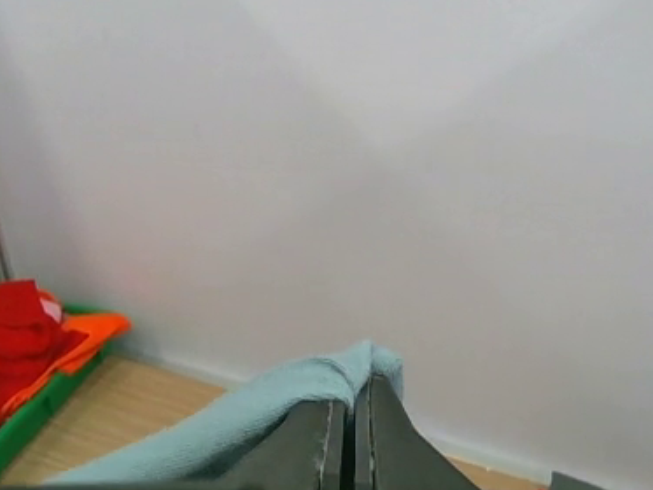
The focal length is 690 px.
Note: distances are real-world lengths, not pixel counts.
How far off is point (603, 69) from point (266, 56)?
363 millimetres

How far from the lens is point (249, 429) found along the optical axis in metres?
0.128

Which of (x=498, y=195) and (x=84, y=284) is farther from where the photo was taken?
(x=84, y=284)

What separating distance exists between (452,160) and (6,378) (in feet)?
2.077

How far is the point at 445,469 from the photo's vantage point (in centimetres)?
8.7

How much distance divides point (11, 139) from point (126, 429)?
17.62 inches

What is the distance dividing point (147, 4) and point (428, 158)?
14.71 inches

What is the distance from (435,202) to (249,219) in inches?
10.01

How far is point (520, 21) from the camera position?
26.46 inches

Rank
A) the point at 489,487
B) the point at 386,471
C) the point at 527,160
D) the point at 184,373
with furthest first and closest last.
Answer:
the point at 184,373 > the point at 489,487 > the point at 527,160 > the point at 386,471

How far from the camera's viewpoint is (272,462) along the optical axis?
3.52 inches

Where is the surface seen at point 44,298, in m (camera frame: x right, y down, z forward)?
(-0.418, 0.080, 1.036)

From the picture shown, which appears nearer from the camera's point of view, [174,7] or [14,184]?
[174,7]

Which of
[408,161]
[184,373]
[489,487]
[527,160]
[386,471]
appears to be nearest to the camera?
[386,471]

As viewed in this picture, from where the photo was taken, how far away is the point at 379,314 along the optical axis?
889 mm

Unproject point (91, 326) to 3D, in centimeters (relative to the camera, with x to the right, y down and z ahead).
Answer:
(-34.4, 12.1, 101.9)

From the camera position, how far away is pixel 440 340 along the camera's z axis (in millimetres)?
868

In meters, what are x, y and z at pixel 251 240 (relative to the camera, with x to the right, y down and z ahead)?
(-0.099, -0.005, 0.922)

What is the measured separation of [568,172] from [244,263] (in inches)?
17.43

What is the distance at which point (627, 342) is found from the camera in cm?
76.5

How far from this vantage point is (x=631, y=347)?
766mm

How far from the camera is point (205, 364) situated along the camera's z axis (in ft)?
3.484

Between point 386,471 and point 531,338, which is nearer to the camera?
point 386,471
